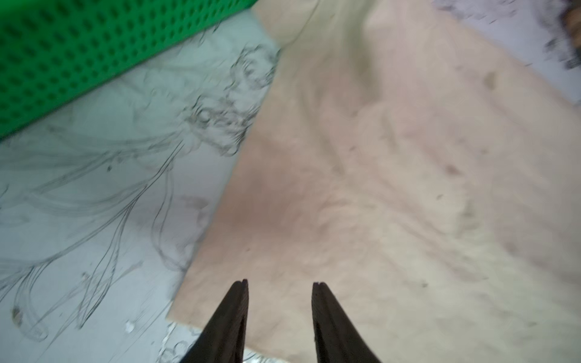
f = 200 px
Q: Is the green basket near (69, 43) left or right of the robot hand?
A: left
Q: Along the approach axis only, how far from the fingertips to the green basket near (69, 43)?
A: 2.8 inches
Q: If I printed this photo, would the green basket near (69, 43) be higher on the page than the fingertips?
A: yes
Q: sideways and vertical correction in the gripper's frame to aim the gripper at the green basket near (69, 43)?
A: 4.7 inches left, 3.9 inches up
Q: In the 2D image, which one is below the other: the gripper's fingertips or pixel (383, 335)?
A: pixel (383, 335)
